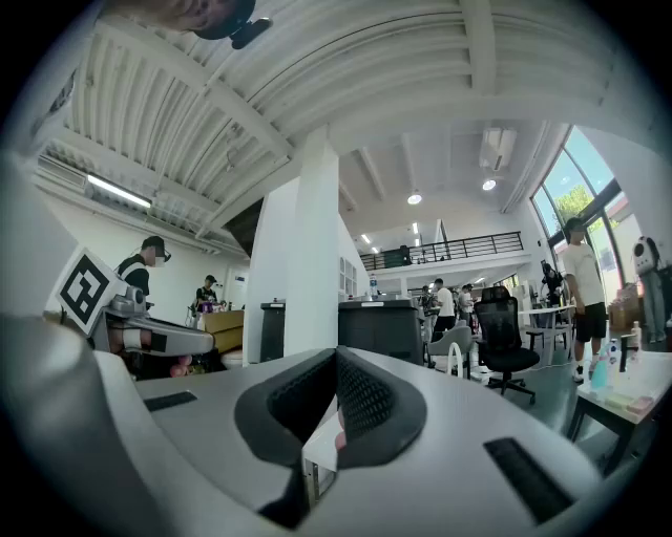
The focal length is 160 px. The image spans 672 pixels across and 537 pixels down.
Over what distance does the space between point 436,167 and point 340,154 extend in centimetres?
535.0

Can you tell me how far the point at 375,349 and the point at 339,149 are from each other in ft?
5.305

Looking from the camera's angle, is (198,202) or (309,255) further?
(198,202)

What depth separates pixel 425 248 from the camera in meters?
6.038

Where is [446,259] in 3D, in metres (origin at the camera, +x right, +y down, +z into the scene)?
(4.220, -0.415, 5.459)

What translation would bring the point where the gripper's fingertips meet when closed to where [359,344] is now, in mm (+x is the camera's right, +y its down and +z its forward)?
(138, 397, 798)

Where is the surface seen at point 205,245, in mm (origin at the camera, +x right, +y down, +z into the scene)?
(-2851, -524, 2820)

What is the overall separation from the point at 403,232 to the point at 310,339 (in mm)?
6661

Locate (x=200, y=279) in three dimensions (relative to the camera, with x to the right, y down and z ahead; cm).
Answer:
(-319.2, 21.5, 300.3)

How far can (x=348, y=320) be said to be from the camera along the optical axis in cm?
97.4

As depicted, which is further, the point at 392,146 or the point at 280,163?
the point at 392,146

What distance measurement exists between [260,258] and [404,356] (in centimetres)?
153.8

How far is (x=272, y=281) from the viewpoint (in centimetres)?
164.5

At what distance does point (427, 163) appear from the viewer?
14.537ft

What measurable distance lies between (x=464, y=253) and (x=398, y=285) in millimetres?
2864

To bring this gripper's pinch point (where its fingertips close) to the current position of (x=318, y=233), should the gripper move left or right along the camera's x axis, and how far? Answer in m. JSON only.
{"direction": "left", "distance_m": 0.105}

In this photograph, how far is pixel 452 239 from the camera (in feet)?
17.215

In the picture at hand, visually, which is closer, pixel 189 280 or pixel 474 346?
pixel 474 346

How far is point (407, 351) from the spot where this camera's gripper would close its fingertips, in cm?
90.6

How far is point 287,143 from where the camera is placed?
51.43 inches

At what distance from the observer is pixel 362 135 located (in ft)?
3.604

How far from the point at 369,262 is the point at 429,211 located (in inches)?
128.92

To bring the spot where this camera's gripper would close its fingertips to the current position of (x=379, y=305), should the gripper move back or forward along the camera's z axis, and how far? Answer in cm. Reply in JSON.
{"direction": "forward", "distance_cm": 75.6}

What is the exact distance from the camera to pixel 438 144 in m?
3.704

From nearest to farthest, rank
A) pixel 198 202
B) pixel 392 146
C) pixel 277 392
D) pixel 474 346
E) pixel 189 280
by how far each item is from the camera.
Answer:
pixel 277 392 < pixel 474 346 < pixel 198 202 < pixel 189 280 < pixel 392 146

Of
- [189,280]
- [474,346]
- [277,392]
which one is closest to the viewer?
[277,392]

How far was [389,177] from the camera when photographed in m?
5.439
